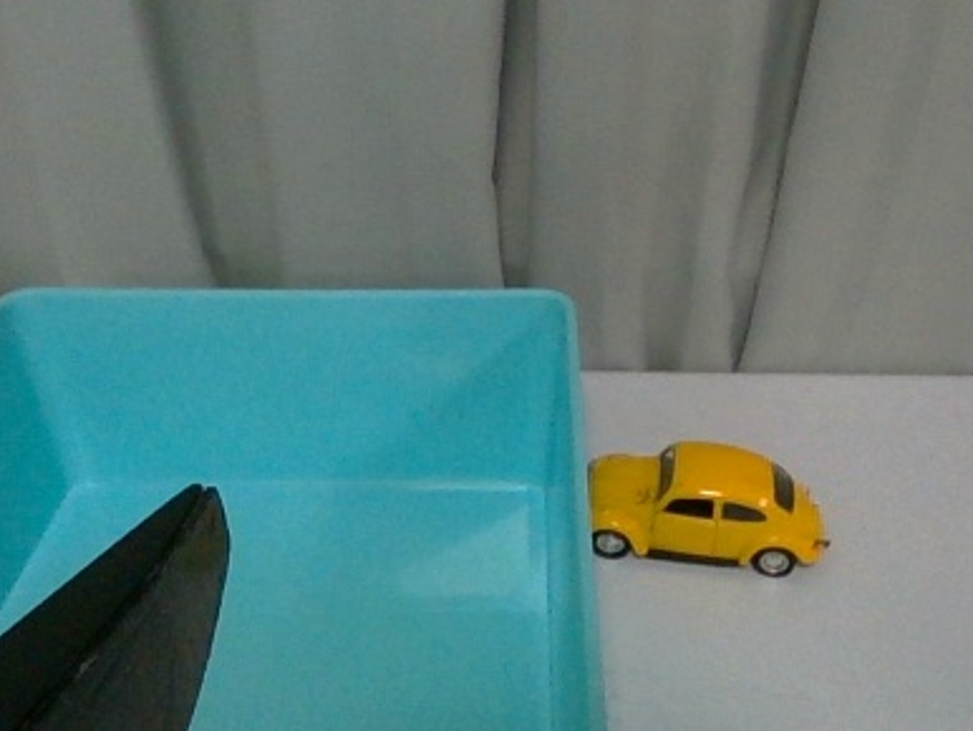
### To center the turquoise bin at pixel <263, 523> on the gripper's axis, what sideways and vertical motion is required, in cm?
Left 12.5 cm, down 24.7 cm.

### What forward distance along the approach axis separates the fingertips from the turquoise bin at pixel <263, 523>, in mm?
256 mm.

